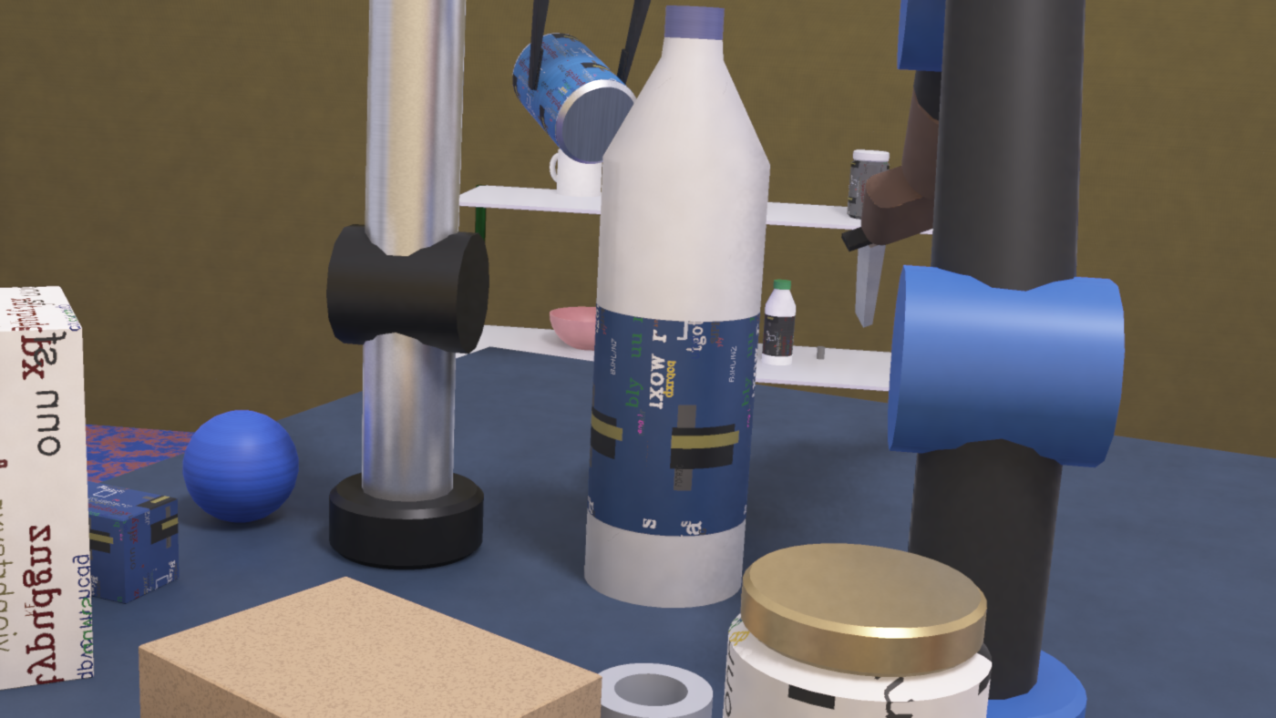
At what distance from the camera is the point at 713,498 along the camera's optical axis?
2.462 ft

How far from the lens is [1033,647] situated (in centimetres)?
59.0

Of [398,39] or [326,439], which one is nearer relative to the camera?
[398,39]

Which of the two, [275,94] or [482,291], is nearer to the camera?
[482,291]

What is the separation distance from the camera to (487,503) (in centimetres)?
91.2

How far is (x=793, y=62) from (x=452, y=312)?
277.4 centimetres

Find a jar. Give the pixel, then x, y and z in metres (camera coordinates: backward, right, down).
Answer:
(857, 637), at (-0.405, 0.062, 0.079)

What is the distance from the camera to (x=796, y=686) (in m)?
0.412

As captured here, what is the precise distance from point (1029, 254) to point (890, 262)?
9.725 feet

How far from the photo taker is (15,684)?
628mm

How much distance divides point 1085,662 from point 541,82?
0.666 meters

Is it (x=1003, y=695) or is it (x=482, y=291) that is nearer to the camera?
(x=1003, y=695)

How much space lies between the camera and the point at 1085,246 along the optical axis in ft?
11.273

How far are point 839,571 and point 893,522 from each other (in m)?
0.479

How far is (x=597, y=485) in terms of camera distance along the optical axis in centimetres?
76.6

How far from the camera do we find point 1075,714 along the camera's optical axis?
0.584 metres

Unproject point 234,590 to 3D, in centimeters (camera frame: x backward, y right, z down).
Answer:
(-75.0, -21.2, 12.2)

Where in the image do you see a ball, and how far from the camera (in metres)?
(241, 466), 0.820 metres

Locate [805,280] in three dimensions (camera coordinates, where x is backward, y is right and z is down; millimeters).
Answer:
(-3516, 412, -194)
